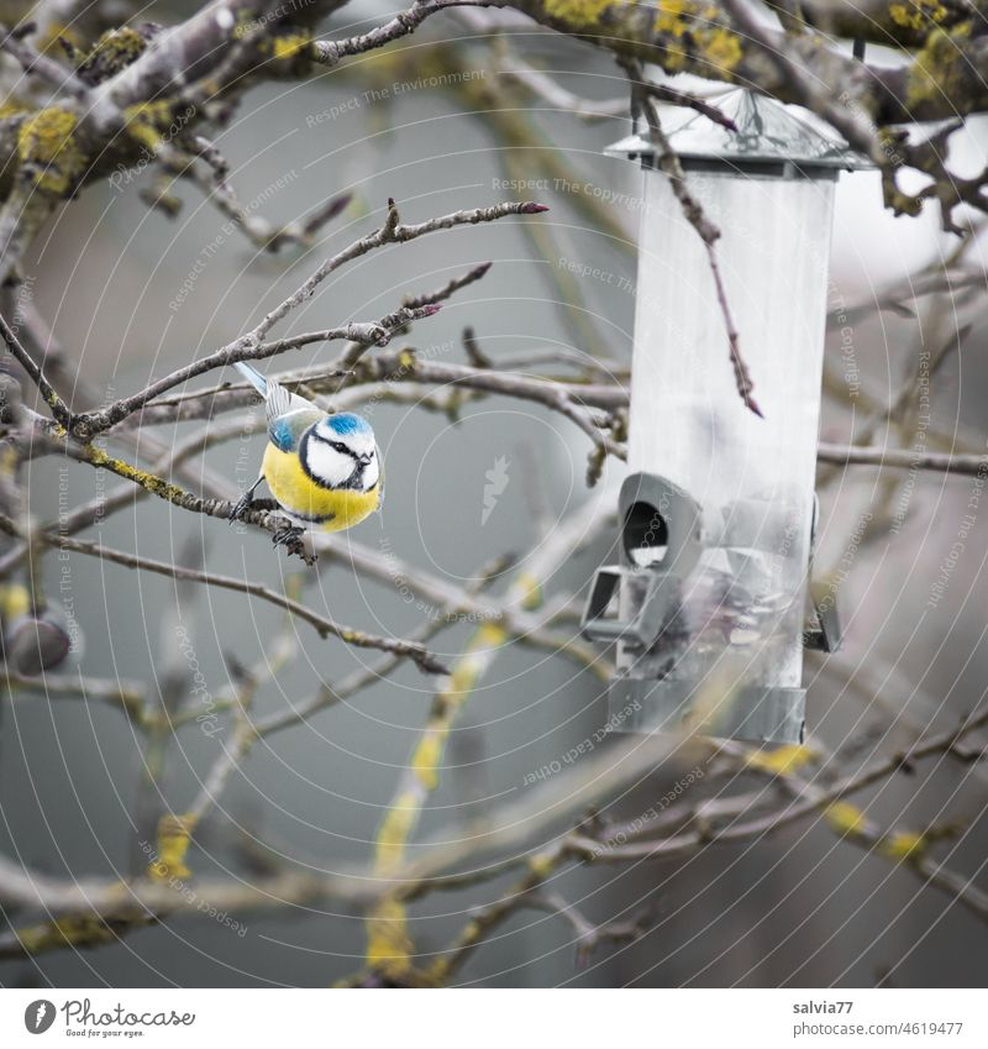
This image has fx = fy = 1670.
Input: How far from the camera would you say the blue tit bird is? Answer in a sentence.
Output: It's about 623 mm away.
Input: Estimate the true distance between the blue tit bird at (x=314, y=462) and the feeder lid cap at (x=750, y=137). Tell me briefly.
Output: About 215 mm.
Input: distance from camera to pixel (x=82, y=627)? Answer in a sentence.
Output: The camera is 694 mm from pixel (x=82, y=627).
Input: Work out how far the metal feeder base is from the camera's viewpoint. Answer in a sentence.
Output: It's about 667 mm away.
Input: Camera-to-bird feeder range? Tell me briefly.
Output: About 678 mm.
Input: Who's farther from the camera here, pixel (x=889, y=536) or the feeder lid cap at (x=750, y=137)? Answer in a sentence.
Output: I think pixel (x=889, y=536).
Input: Quick one: depth of pixel (x=157, y=216)? Tell me briefly.
Output: 684 mm or so.
